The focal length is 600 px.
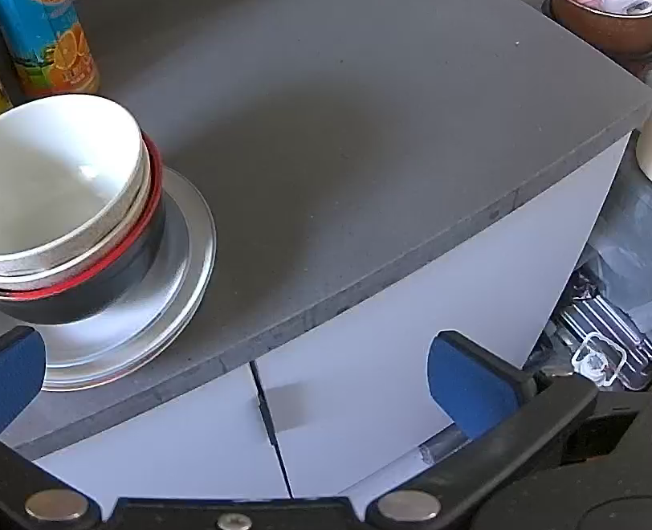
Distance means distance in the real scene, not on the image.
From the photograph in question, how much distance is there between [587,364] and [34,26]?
94.9cm

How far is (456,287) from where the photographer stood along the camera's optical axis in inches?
22.79

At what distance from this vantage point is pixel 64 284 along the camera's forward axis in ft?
1.083

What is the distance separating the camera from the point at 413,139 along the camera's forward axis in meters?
0.532

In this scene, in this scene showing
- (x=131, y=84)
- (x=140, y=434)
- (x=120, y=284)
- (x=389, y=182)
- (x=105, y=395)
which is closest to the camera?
(x=120, y=284)

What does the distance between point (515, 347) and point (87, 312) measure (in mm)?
717

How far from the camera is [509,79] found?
0.579 m

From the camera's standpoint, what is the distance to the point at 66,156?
0.407 meters

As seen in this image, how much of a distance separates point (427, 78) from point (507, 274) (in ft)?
0.756

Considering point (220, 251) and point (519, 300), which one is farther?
point (519, 300)

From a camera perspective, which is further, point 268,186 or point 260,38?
point 260,38

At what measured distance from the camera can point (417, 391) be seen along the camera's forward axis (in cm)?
77.1

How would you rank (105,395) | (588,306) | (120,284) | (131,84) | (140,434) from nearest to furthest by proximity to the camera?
(120,284)
(105,395)
(140,434)
(131,84)
(588,306)

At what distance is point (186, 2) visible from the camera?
0.704 meters

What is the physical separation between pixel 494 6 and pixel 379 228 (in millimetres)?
381

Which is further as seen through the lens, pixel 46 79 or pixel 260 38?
pixel 260 38

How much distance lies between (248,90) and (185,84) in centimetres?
7.1

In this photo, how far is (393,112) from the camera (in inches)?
21.87

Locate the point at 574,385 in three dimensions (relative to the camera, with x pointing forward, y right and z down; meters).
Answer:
(0.090, 0.041, 0.020)

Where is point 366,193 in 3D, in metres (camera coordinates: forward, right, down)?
(0.497, 0.034, -0.059)

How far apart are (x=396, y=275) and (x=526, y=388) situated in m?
0.375

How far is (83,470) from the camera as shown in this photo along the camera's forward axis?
44.0 centimetres

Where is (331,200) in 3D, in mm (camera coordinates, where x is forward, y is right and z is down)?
(493, 5, -53)
